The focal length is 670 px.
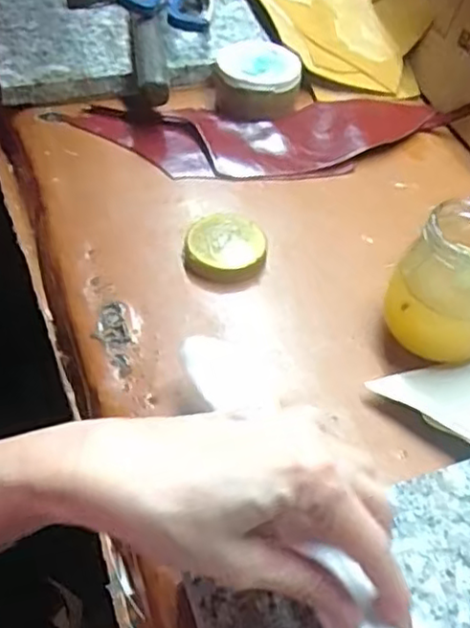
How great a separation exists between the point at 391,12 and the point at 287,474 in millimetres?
511

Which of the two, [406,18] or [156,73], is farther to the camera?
[406,18]

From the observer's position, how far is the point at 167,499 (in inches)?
9.22

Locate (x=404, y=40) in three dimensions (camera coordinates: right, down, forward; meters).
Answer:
(0.150, -0.241, 0.589)

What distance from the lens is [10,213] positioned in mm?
507

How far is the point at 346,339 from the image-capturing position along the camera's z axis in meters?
0.42

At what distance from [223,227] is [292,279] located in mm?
58

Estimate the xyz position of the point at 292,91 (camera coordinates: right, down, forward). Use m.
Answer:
(0.047, -0.181, 0.546)

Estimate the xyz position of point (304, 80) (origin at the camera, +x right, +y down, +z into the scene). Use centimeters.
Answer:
(5.9, -19.6, 56.4)

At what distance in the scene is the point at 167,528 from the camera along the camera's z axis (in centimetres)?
23.4

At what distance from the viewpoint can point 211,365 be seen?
380mm

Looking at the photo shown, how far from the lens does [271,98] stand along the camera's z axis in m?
0.54

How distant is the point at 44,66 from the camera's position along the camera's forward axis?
547 millimetres

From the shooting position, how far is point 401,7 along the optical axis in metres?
0.59

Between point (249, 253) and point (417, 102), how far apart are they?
0.24 metres

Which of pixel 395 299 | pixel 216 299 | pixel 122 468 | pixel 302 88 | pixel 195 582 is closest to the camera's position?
pixel 122 468

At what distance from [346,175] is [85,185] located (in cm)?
20.0

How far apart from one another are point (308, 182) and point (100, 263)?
17.4 centimetres

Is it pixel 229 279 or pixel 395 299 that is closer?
pixel 395 299

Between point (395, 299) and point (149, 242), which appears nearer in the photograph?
point (395, 299)

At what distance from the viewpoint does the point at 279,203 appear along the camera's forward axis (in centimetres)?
50.0

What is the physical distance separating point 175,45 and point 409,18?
0.678ft

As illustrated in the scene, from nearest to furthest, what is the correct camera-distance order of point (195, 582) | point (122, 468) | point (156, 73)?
1. point (122, 468)
2. point (195, 582)
3. point (156, 73)
